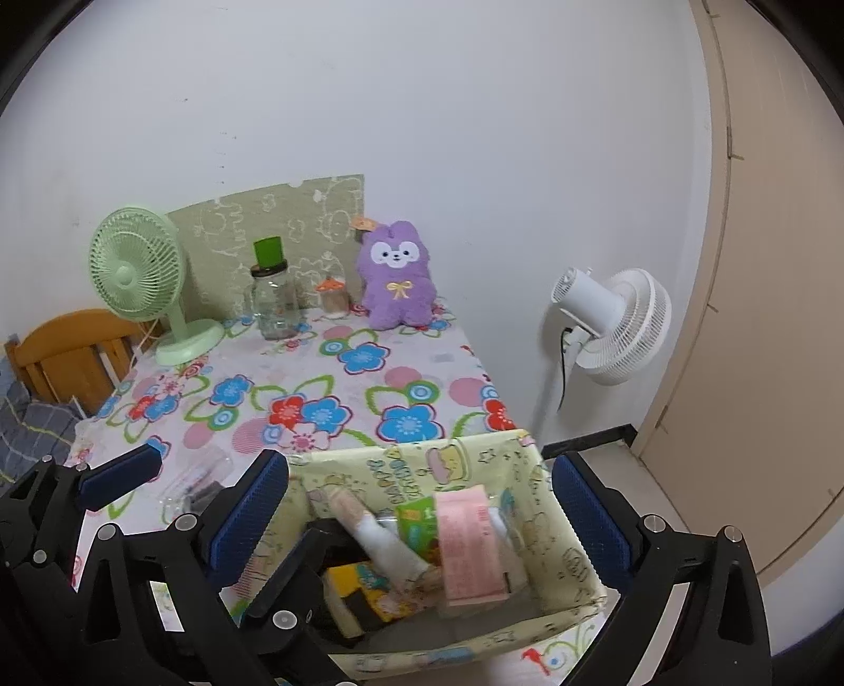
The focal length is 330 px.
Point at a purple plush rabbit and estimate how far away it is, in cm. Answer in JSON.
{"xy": [400, 294], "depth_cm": 56.8}
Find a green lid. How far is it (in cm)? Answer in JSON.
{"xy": [268, 248], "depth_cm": 49.4}
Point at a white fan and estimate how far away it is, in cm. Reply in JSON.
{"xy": [622, 317], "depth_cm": 59.7}
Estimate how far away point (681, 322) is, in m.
0.883
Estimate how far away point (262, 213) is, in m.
0.567
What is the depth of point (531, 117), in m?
0.533
